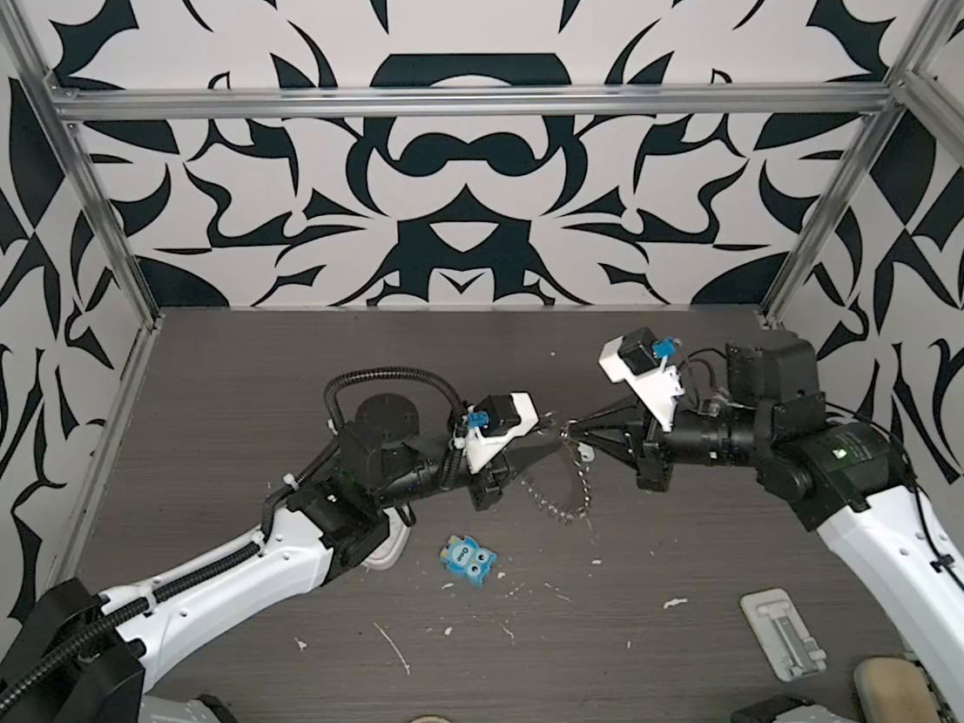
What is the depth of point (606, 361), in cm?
59.8
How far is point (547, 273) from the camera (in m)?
1.219
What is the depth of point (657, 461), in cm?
59.5
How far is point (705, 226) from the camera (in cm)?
114.3
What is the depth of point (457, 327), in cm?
124.7
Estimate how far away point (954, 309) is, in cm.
84.6
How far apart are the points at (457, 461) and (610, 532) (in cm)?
45.5
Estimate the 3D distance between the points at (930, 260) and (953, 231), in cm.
5.2
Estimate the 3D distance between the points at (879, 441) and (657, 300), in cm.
79.2
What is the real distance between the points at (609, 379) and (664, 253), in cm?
67.8
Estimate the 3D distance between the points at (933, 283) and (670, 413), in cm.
55.1
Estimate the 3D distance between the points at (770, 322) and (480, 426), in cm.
92.6
